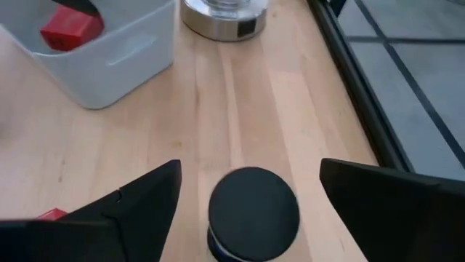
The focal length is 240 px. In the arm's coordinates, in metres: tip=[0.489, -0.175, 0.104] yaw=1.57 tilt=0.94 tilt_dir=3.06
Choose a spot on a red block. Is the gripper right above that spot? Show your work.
Red block: pixel (70, 28)
Going straight down, the gripper lands at: (247, 185)
Gap right in the image ≈ -0.188 m
Gap up in the image ≈ 0.200 m
Image right, in the arm's axes = (cos(yaw), sin(yaw)) = (cos(1.57), sin(1.57)) = (0.001, 1.000)
Image up, in the arm's axes = (-sin(yaw), cos(yaw)) = (-1.000, 0.001)
Move = gap right × image right + gap up × image up = -0.188 × (0.001, 1.000) + 0.200 × (-1.000, 0.001) = (-0.200, -0.188) m
New position = tip + move = (0.489, -0.175) + (-0.200, -0.188) = (0.289, -0.363) m
Length of the move = √((-0.200)² + (-0.188)²) = 0.274 m
Lined up (within 0.02 m)? 0.274 ≥ 0.02, so no
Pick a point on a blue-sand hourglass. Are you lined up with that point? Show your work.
Blue-sand hourglass: pixel (253, 213)
Going straight down, the gripper lands at: (247, 185)
Gap right in the image ≈ 0.003 m
Gap up in the image ≈ -0.015 m
Image right, in the arm's axes = (cos(yaw), sin(yaw)) = (cos(1.57), sin(1.57)) = (0.001, 1.000)
Image up, in the arm's axes = (-sin(yaw), cos(yaw)) = (-1.000, 0.001)
Move = gap right × image right + gap up × image up = 0.003 × (0.001, 1.000) + (-0.015) × (-1.000, 0.001) = (0.015, 0.003) m
New position = tip + move = (0.489, -0.175) + (0.015, 0.003) = (0.504, -0.172) m
Length of the move = √(0.015² + 0.003²) = 0.015 m
Lined up (within 0.02 m)? 0.015 < 0.02, so yes
